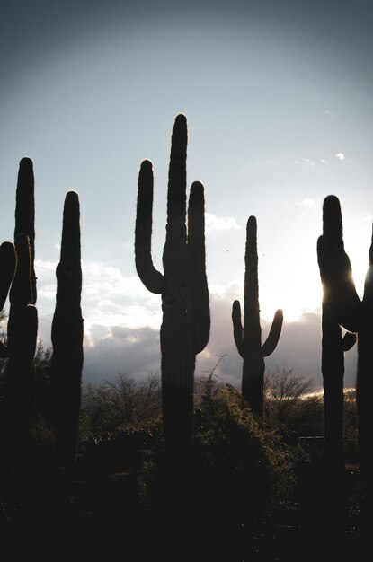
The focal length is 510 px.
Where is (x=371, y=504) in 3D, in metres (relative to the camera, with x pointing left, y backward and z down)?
(-2.91, -7.98, 3.51)

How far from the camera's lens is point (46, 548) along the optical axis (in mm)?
6758

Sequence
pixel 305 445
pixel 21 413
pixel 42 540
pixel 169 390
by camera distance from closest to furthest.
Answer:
pixel 42 540
pixel 21 413
pixel 169 390
pixel 305 445

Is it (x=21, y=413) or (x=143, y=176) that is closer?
(x=21, y=413)

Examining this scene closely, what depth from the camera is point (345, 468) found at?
11.7 metres

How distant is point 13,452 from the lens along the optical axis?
8.95m

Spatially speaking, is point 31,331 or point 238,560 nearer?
point 238,560

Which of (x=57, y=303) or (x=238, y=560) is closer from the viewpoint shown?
(x=238, y=560)

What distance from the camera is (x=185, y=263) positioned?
11.4 meters

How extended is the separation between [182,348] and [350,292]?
12.1 feet

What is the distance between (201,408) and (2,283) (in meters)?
5.08

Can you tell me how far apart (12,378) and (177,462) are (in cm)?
332

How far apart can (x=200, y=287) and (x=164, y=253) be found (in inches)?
45.2

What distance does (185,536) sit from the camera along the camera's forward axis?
7.52 meters

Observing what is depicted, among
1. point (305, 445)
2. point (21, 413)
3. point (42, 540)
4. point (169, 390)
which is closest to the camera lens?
point (42, 540)

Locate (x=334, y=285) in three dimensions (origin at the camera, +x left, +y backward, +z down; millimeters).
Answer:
(-2687, -9211, 90)

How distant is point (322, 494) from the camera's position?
989 cm

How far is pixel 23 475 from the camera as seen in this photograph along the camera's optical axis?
809 cm

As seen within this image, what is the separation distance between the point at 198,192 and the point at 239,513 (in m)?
7.43

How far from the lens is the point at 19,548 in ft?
21.9

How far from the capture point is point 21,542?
22.1ft

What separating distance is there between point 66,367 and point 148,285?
2725 millimetres

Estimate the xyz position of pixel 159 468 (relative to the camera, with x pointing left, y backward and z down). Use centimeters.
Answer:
(48, -898, 331)
